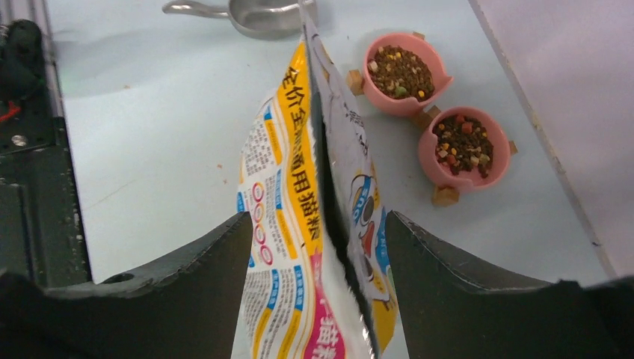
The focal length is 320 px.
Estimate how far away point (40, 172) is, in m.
0.425
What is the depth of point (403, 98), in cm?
49.0
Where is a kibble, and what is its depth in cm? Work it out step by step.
Location: (399, 71)
Edges: (374, 58), (432, 94)
Size in the image = sqrt((432 - 374)^2 + (94 - 58)^2) = 68 px
Actual size ≈ 10.8 cm
Distance = focal length * actual size / size in the image = 320 * 10.8 / 68 = 50.8 cm
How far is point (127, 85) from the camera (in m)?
0.475
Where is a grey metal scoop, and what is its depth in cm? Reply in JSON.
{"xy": [265, 19], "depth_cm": 51.7}
